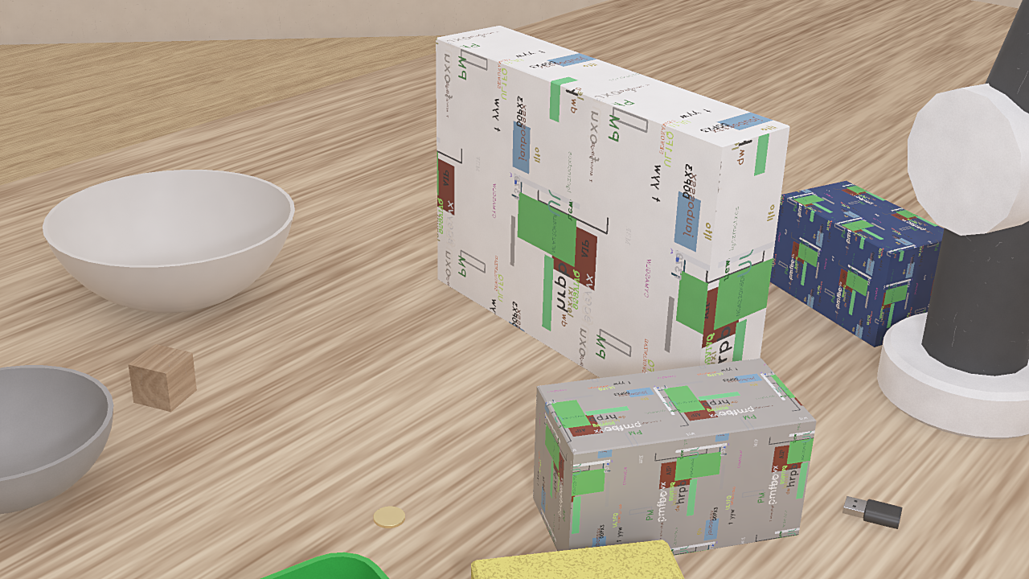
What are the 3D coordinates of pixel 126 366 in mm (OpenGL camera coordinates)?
(-267, -53, -841)

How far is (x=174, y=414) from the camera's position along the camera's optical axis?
0.789 meters

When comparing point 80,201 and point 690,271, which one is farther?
point 80,201

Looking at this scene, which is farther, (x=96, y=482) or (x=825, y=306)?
(x=825, y=306)

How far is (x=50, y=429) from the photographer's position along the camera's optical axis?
2.467 feet

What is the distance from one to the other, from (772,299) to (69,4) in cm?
352.7

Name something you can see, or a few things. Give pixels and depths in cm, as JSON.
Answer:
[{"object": "coin", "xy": [389, 517], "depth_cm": 69.5}, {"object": "bowl", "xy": [170, 236], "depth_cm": 99.2}]

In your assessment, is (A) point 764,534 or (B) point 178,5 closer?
(A) point 764,534

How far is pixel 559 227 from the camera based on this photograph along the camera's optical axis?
2.719 feet

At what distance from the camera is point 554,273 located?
0.847m

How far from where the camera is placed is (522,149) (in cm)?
83.7

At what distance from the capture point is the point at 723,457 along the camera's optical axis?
65.1cm

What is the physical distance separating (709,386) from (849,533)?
11.7 centimetres

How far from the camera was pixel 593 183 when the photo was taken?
2.586 feet

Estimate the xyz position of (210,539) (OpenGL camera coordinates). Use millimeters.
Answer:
(-168, -139, -678)

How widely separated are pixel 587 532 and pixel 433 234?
44.8cm

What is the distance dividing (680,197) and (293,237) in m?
0.418

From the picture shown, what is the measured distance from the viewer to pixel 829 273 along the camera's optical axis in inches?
35.91
